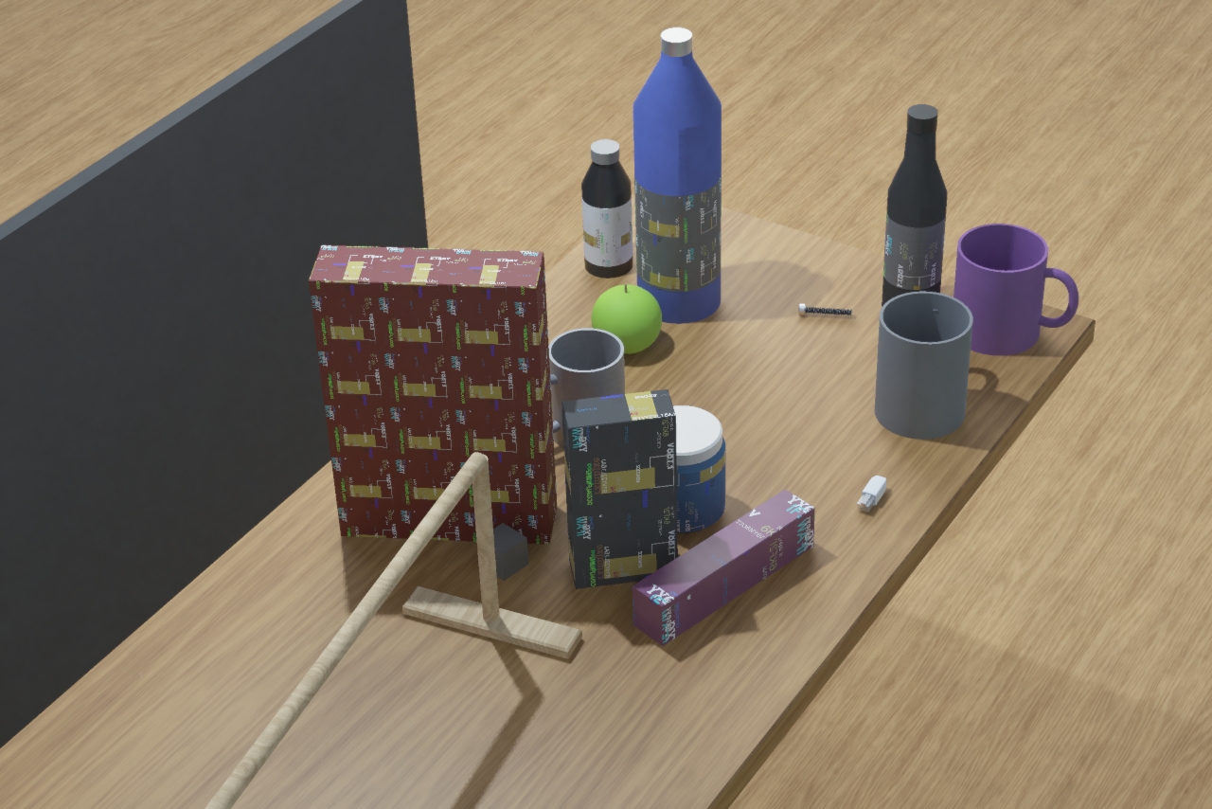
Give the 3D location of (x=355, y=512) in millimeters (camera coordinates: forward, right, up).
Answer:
(2091, -229, -98)

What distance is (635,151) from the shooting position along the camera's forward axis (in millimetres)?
2284

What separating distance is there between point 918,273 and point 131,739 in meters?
0.927

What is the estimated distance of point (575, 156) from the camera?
4.205 meters

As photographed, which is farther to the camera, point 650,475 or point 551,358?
point 551,358

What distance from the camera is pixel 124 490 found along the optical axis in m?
2.488

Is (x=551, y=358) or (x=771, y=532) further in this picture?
(x=551, y=358)

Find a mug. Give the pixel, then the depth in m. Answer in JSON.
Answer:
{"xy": [1007, 287], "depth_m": 2.260}

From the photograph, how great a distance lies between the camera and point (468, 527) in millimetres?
2089

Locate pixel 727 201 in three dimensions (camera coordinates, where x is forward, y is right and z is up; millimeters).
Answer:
(4067, 217, 362)

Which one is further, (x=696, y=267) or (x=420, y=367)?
(x=696, y=267)

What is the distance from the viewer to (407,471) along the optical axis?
205.6cm

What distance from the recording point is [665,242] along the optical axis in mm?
2314

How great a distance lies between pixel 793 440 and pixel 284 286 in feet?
2.345

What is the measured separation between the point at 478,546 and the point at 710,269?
526 mm

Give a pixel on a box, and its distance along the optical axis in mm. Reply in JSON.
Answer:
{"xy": [722, 566], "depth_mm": 1990}

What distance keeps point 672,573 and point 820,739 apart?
1073 mm

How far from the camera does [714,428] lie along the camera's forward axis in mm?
2070

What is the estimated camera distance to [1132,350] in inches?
144.44
